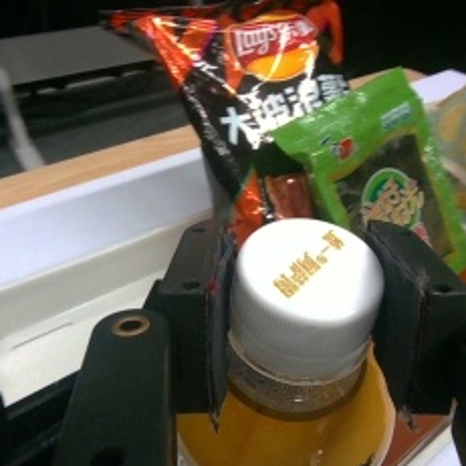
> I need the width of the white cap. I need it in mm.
My estimate is 29 millimeters.
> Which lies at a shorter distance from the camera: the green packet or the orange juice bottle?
It looks like the orange juice bottle is nearer.
